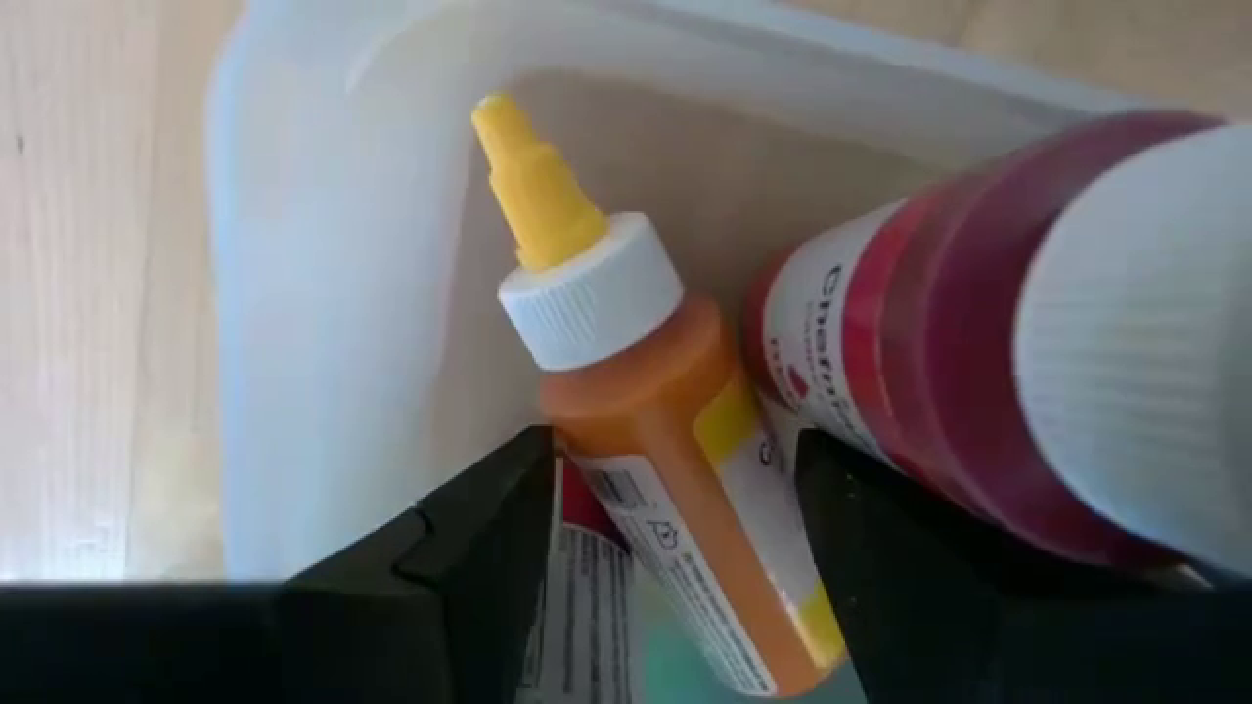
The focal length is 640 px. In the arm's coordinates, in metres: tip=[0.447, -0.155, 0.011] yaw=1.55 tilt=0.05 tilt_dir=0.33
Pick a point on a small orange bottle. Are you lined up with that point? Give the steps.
Small orange bottle: at (646, 409)
Where the gripper would land: (685, 456)
Error right in the picture ≈ -0.007 m
Error up in the picture ≈ 0.016 m
Picture right, in the arm's axes = (cos(yaw), sin(yaw)) = (cos(1.55), sin(1.55)) = (0.021, 1.000)
Picture up, in the arm's axes = (-sin(yaw), cos(yaw)) = (-1.000, 0.021)
Move = error right × picture right + error up × picture up = -0.007 × (0.021, 1.000) + 0.016 × (-1.000, 0.021) = (-0.016, -0.007) m
Goal = tip + move = (0.447, -0.155) + (-0.016, -0.007) = (0.431, -0.162) m
Distance to move = √((-0.016)² + (-0.007)²) = 0.017 m
Lined up (within 0.02 m)? 0.017 < 0.02, so yes
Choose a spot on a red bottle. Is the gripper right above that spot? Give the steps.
Red bottle: at (979, 335)
Where the gripper would land: (685, 456)
Error right in the picture ≈ 0.020 m
Error up in the picture ≈ 0.038 m
Picture right, in the arm's axes = (cos(yaw), sin(yaw)) = (cos(1.55), sin(1.55)) = (0.021, 1.000)
Picture up, in the arm's axes = (-sin(yaw), cos(yaw)) = (-1.000, 0.021)
Move = error right × picture right + error up × picture up = 0.020 × (0.021, 1.000) + 0.038 × (-1.000, 0.021) = (-0.038, 0.021) m
Goal = tip + move = (0.447, -0.155) + (-0.038, 0.021) = (0.409, -0.134) m
Distance to move = √((-0.038)² + 0.021²) = 0.043 m
Lined up (within 0.02 m)? 0.043 ≥ 0.02, so no
